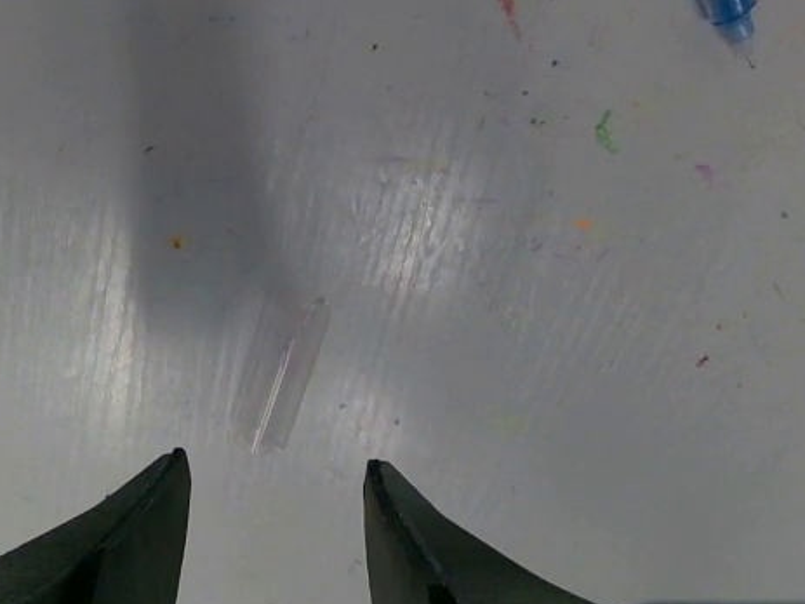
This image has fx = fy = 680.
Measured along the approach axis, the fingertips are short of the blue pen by 80 millimetres.
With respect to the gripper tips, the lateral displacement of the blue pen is 102 millimetres to the right.
